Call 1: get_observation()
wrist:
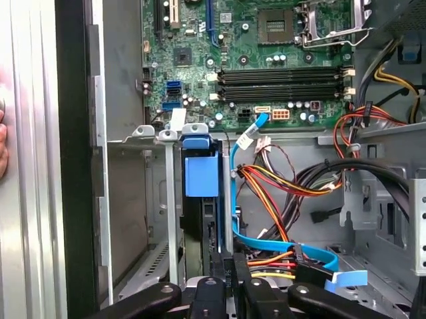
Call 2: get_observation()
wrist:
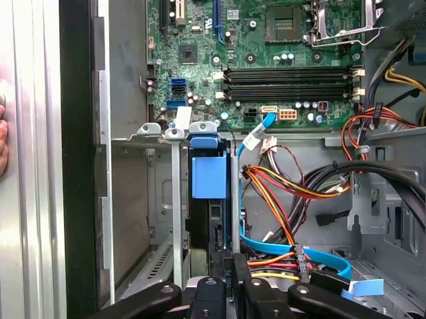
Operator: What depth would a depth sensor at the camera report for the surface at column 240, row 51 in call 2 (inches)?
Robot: 11.9 inches.
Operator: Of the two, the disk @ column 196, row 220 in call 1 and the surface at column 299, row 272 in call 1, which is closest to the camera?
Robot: The surface at column 299, row 272 in call 1.
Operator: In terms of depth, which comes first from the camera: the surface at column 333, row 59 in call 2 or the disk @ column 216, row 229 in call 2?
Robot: The disk @ column 216, row 229 in call 2.
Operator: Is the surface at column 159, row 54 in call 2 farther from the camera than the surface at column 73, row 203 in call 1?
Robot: Yes.
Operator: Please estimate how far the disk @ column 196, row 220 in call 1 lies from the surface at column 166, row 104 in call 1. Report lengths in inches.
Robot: 7.0 inches.
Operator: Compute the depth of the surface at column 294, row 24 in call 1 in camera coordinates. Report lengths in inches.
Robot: 11.9 inches.
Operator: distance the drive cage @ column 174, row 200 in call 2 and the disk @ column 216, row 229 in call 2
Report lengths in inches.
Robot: 1.3 inches.
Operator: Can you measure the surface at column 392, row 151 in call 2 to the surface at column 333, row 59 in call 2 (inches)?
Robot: 4.9 inches.
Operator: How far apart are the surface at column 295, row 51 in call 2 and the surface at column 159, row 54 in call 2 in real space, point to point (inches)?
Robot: 6.2 inches.
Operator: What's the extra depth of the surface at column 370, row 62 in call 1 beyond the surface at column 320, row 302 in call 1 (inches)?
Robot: 8.4 inches.
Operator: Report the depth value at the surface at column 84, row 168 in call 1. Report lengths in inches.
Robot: 6.3 inches.
